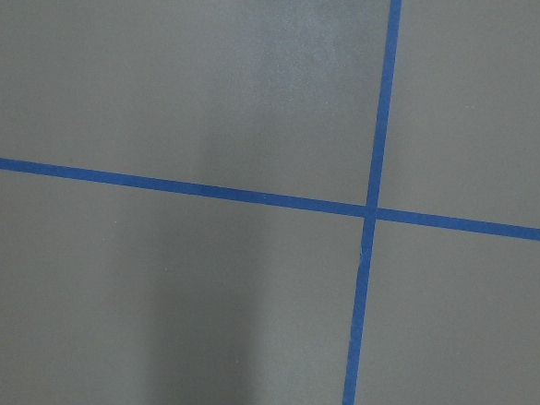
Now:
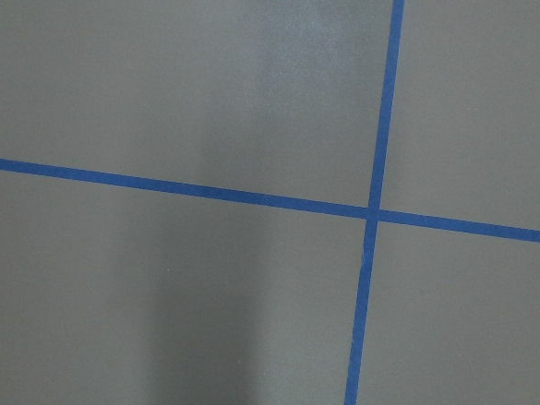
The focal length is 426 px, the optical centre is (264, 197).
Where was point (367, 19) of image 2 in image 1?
[365, 17]
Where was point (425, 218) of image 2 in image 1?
[423, 216]
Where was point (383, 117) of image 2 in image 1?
[381, 115]
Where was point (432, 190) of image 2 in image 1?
[430, 188]
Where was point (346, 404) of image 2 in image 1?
[344, 402]
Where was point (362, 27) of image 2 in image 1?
[360, 24]
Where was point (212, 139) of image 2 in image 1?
[210, 138]
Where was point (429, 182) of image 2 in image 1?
[428, 180]
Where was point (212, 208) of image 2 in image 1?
[210, 207]
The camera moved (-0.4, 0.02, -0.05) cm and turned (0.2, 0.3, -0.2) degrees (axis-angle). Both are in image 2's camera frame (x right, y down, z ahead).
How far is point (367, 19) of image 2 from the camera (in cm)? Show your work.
Match in image 1: (365, 17)
Lens distortion: small
Without the rotation = (365, 17) rotated by (-0.2, -0.3, 0.2) degrees = (363, 19)
Shift in x = 363 − 367 = -4 px, too small to triangulate
Estimated depth ≈ 38.6 cm
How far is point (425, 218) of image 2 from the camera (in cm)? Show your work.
Match in image 1: (423, 216)
Lens distortion: small
Without the rotation = (423, 216) rotated by (-0.2, -0.3, 0.2) degrees = (420, 218)
Shift in x = 420 − 425 = -5 px, too small to triangulate
Estimated depth ≈ 37.1 cm
